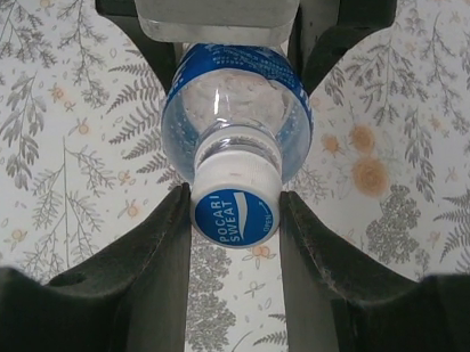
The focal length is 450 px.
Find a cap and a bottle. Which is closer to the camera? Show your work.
Cap: at (236, 187), depth ≈ 13.4 cm
Bottle: at (236, 116), depth ≈ 16.1 cm
Compare the depths: 13.4 < 16.1
Closer to the camera: cap
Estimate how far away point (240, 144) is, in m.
0.146
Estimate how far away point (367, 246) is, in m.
0.450
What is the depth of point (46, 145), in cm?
40.3
